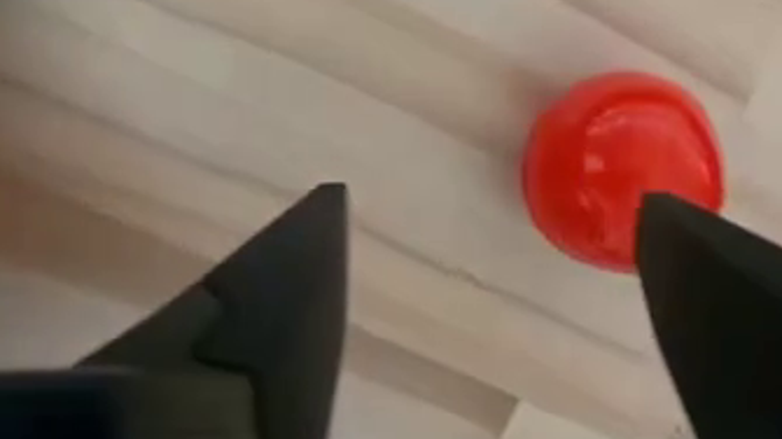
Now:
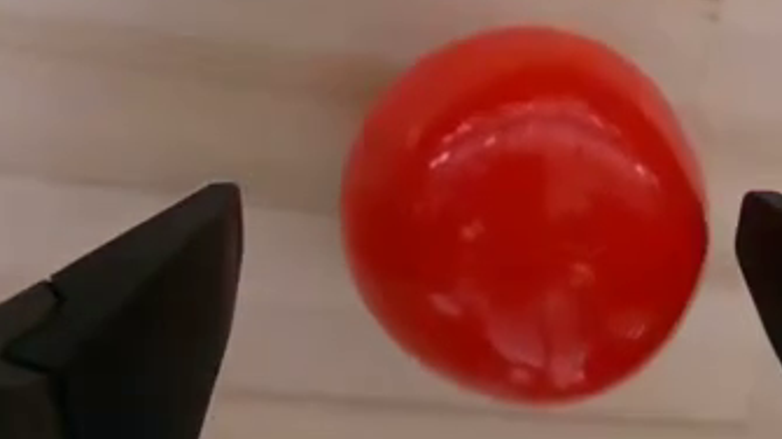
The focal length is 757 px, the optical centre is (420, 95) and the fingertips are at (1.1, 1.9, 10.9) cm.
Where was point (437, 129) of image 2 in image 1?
[594, 113]
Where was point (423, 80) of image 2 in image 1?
[587, 87]
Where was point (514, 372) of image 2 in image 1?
[606, 241]
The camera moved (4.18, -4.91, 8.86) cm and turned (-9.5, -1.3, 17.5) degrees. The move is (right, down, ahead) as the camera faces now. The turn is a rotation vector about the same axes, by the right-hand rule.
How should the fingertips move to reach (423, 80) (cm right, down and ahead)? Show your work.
In image 1: (587, 87)
Lens distortion: small
Corrected for the turn = (587, 87) rotated by (9.5, 1.3, -17.5) degrees = (579, -93)
Disparity in y = -93 - 80 = -173 px
Pixels from centre = -93 - 95 = -188 px
Depth = (focal length · move down - pixels from centre · move ahead) / disparity = (757 · (-4.91) - (-188) · 8.86) / (-173) = (-3716.87 - (-1665.68)) / (-173) = -2051.19 / (-173) = 11.9 cm
Right of the camera = (x - centre x) · depth / focal length = (423 - 420) · 11.9 / 757 = 0.0 cm
Down from the camera = (y - centre y) · depth / focal length = (80 - 95) · 11.9 / 757 = -0.2 cm
From the fingertips = (right, down, depth) - fingertips = (0.0, -0.2, 11.9) - (1.1, 1.9, 10.9) = (-1.1, -2.1, 1.0) cm
Between the fingers? no
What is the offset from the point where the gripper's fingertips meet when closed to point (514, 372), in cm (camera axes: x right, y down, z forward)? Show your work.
In image 1: (606, 241)
Lens distortion: small
Corrected for the turn = (606, 241) rotated by (9.5, 1.3, -17.5) degrees = (638, 52)
Disparity in y = 52 - 372 = -320 px
Pixels from centre = 52 - 95 = -43 px
Depth = (focal length · move down - pixels from centre · move ahead) / disparity = (757 · (-4.91) - (-43) · 8.86) / (-320) = (-3716.87 - (-380.98)) / (-320) = -3335.89 / (-320) = 10.4 cm
Right of the camera = (x - centre x) · depth / focal length = (514 - 420) · 10.4 / 757 = 1.3 cm
Down from the camera = (y - centre y) · depth / focal length = (372 - 95) · 10.4 / 757 = 3.8 cm
From the fingertips = (right, down, depth) - fingertips = (1.3, 3.8, 10.4) - (1.1, 1.9, 10.9) = (0.2, 1.9, -0.5) cm
Between the fingers? maybe
